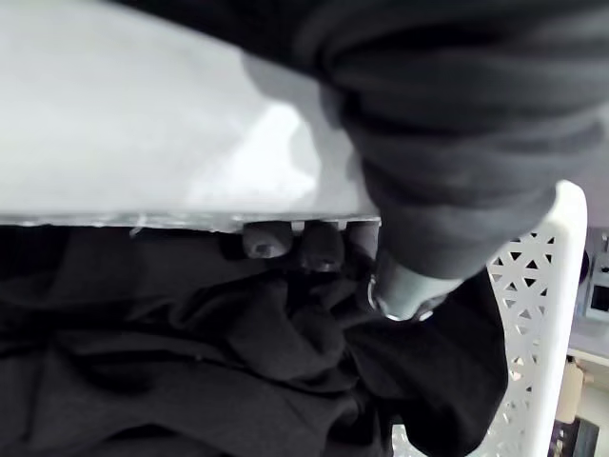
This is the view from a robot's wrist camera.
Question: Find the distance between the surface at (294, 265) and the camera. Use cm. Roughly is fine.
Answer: 11 cm.

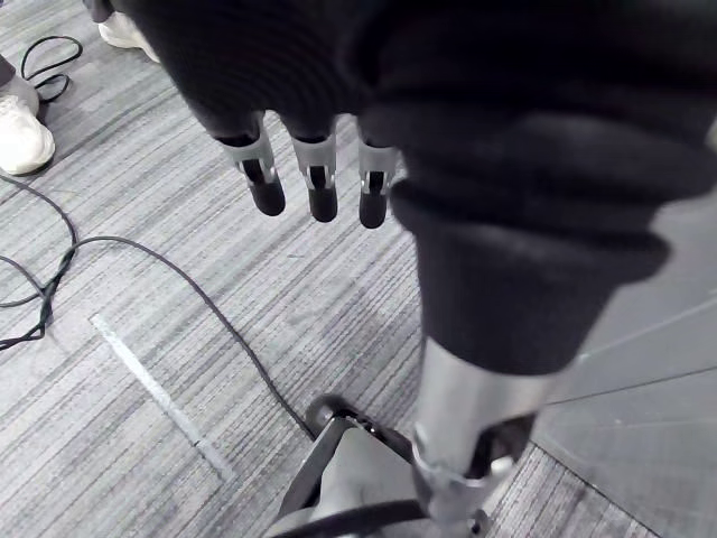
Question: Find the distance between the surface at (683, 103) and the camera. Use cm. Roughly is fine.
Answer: 4 cm.

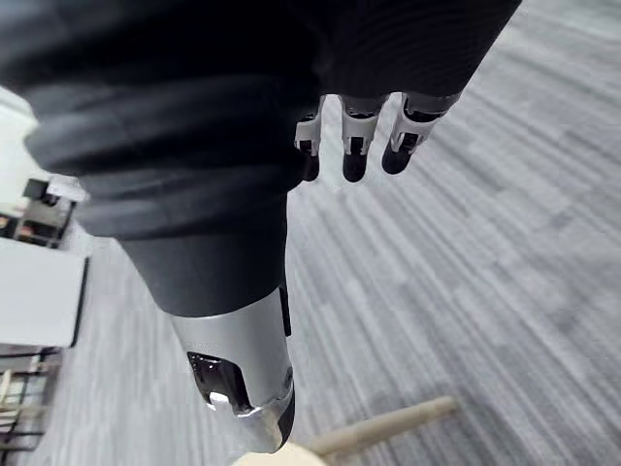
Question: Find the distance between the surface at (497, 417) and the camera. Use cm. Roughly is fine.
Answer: 51 cm.

